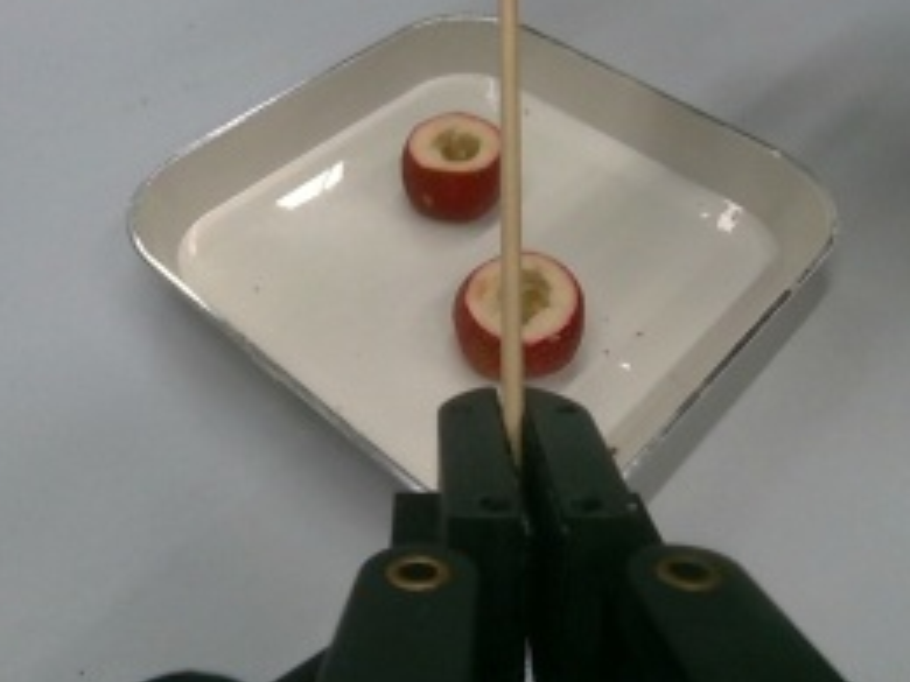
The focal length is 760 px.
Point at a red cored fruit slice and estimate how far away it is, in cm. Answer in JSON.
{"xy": [449, 152], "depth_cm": 21.7}
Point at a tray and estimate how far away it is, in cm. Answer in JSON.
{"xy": [680, 215], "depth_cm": 22.4}
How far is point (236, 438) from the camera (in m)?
0.18
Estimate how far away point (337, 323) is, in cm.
19.8
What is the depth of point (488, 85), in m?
0.26
